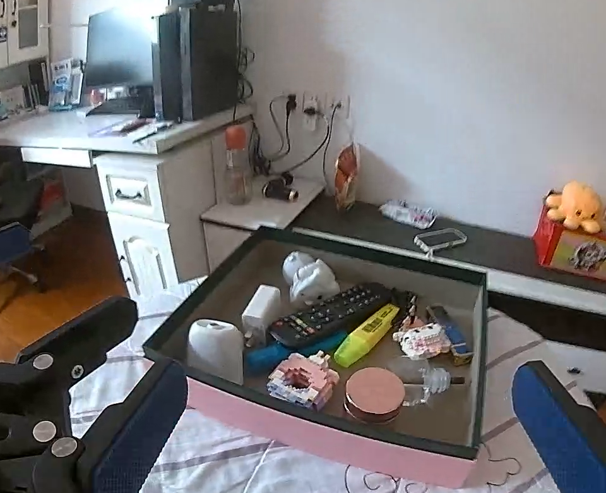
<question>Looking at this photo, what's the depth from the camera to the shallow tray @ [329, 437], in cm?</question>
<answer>About 25.8 cm</answer>
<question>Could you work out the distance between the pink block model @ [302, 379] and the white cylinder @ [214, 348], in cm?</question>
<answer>About 7.9 cm</answer>
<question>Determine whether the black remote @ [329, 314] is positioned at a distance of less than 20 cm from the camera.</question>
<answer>No</answer>
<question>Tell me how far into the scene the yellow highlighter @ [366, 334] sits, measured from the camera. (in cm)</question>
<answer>About 36.8 cm</answer>
